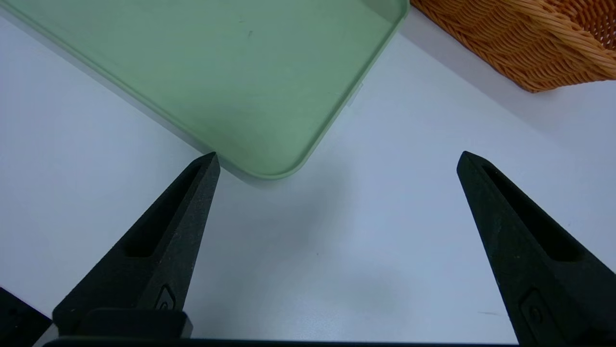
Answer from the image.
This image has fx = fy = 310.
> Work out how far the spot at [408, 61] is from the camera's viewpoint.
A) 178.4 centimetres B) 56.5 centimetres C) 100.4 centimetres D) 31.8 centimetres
D) 31.8 centimetres
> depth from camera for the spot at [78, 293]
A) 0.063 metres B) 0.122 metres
A) 0.063 metres
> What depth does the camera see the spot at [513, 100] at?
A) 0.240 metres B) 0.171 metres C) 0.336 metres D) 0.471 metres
C) 0.336 metres
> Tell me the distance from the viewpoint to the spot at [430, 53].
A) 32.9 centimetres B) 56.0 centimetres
A) 32.9 centimetres
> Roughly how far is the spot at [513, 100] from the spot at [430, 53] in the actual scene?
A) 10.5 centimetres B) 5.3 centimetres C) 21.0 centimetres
A) 10.5 centimetres
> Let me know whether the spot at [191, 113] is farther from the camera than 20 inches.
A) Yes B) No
B) No
